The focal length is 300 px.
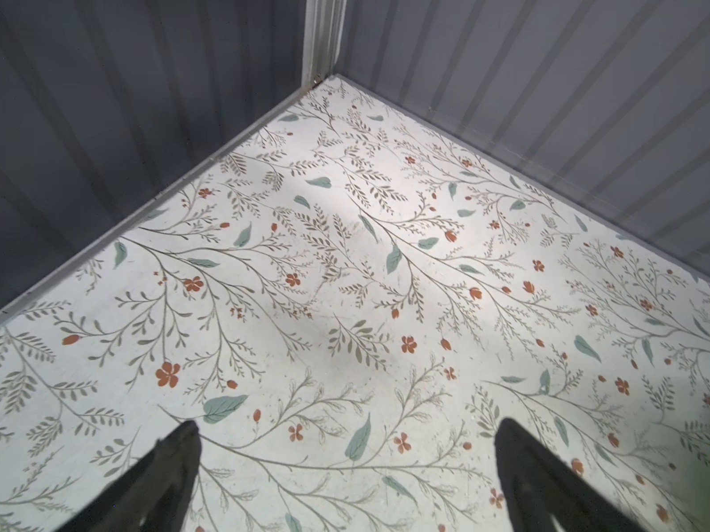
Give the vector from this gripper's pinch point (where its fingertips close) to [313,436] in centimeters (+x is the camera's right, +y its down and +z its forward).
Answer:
(-3.0, 7.5, 14.1)

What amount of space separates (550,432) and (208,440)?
296 mm

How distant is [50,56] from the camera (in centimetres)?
21.7

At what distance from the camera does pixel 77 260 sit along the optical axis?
300mm

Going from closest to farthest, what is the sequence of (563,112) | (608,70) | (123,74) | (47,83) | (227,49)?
(47,83) < (123,74) < (227,49) < (608,70) < (563,112)

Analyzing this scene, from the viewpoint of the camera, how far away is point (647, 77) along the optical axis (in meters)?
0.372

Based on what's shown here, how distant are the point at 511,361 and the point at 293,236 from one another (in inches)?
10.10

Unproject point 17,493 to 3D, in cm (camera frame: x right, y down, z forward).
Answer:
(-21.4, 13.4, 18.2)

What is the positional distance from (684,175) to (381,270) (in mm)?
441

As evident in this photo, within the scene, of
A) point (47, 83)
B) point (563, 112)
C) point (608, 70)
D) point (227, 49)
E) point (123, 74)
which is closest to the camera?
point (47, 83)

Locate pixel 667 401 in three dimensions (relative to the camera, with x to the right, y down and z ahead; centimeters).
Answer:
(33.0, 13.4, 32.5)

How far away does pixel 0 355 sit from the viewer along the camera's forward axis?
214 millimetres

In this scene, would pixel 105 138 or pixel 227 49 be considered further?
pixel 227 49

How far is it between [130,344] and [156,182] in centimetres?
20.2

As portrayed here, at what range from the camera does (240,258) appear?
0.973ft

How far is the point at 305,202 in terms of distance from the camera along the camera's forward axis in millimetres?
351

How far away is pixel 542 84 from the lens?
42.2 centimetres

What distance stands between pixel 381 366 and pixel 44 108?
340 millimetres

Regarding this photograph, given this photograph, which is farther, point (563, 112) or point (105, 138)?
point (563, 112)

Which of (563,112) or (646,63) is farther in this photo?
(563,112)

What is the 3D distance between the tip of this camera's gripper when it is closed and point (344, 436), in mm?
165

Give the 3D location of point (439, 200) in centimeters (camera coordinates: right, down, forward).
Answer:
(11.2, -8.2, 40.4)

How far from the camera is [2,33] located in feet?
0.624

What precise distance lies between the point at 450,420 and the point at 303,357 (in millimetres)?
139

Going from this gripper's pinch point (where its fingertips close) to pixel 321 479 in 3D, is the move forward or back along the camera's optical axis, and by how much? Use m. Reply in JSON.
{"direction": "forward", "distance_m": 0.128}

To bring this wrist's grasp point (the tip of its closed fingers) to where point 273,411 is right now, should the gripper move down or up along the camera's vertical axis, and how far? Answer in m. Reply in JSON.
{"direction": "down", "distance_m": 0.058}

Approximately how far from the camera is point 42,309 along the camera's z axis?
9.20 inches
